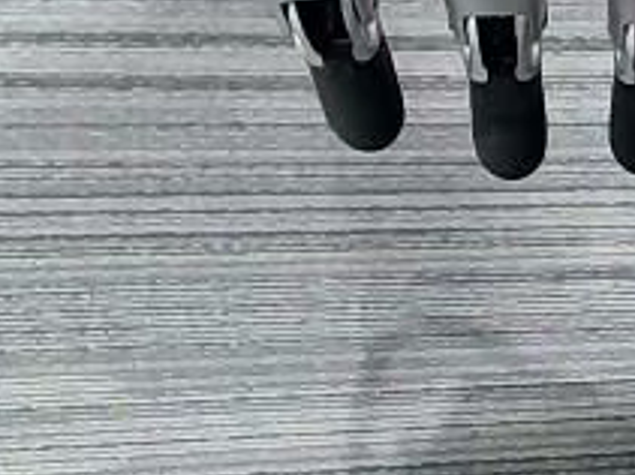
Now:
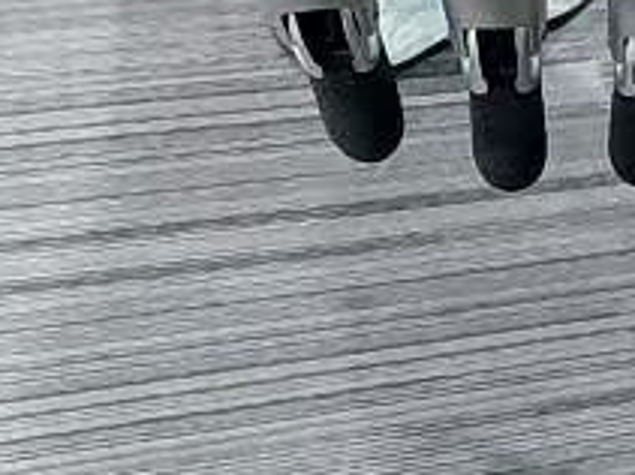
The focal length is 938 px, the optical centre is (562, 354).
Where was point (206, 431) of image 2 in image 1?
[214, 253]
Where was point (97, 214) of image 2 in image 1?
[119, 15]
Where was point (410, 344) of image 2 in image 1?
[430, 191]
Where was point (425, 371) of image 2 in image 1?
[444, 221]
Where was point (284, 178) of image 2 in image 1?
hidden
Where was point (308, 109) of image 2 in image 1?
out of view
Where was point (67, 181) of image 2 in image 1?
out of view
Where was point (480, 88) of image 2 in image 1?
on the gripper
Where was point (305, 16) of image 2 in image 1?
on the gripper
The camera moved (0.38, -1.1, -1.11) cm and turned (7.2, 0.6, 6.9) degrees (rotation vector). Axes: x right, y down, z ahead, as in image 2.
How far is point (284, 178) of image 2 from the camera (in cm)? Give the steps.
Same point in image 1: hidden, so can't triangulate
Depth ~ 58.1 cm
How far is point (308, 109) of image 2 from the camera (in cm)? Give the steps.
Same point in image 1: out of view, so can't triangulate
Depth ~ 60.0 cm
